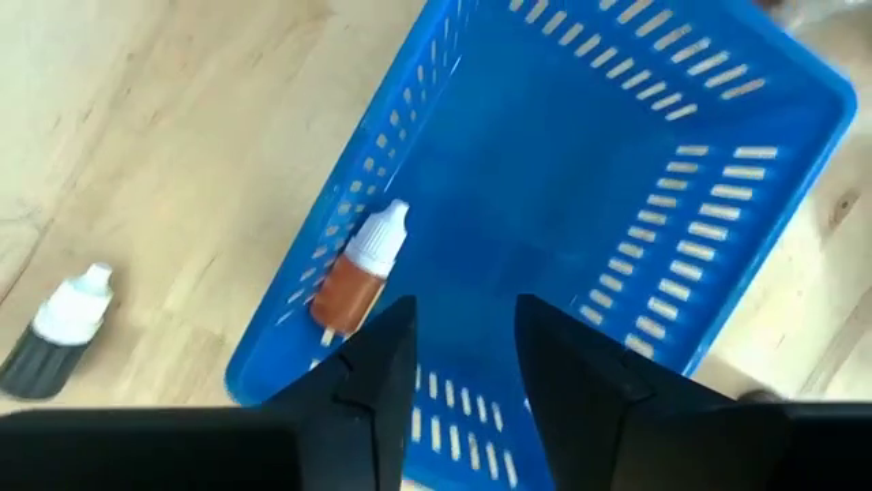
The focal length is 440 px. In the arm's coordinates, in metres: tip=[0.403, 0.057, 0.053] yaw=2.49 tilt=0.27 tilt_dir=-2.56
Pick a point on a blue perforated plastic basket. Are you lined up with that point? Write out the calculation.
Blue perforated plastic basket: at (709, 177)
Spot straight below the gripper: (446, 273)
Gap right in the picture ≈ 0.088 m
Gap up in the picture ≈ 0.037 m
Picture right, in the arm's axes = (cos(yaw), sin(yaw)) = (cos(2.49), sin(2.49)) = (-0.795, 0.606)
Picture up, in the arm's axes = (-sin(yaw), cos(yaw)) = (-0.606, -0.795)
Move = gap right × picture right + gap up × picture up = 0.088 × (-0.795, 0.606) + 0.037 × (-0.606, -0.795) = (-0.092, 0.024) m
Target = tip + move = (0.403, 0.057) + (-0.092, 0.024) = (0.311, 0.081) m
Distance to move = √((-0.092)² + 0.024²) = 0.095 m
Lined up (within 0.02 m)? 0.095 ≥ 0.02, so no
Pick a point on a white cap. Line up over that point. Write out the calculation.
White cap: at (378, 239)
Spot straight below the gripper: (446, 273)
Gap right in the picture ≈ -0.025 m
Gap up in the picture ≈ 0.015 m
Picture right, in the arm's axes = (cos(yaw), sin(yaw)) = (cos(2.49), sin(2.49)) = (-0.795, 0.606)
Picture up, in the arm's axes = (-sin(yaw), cos(yaw)) = (-0.606, -0.795)
Move = gap right × picture right + gap up × picture up = -0.025 × (-0.795, 0.606) + 0.015 × (-0.606, -0.795) = (0.011, -0.027) m
Target = tip + move = (0.403, 0.057) + (0.011, -0.027) = (0.414, 0.030) m
Distance to move = √(0.011² + (-0.027)²) = 0.029 m
Lined up already (within 0.02 m)? 0.029 ≥ 0.02, so no
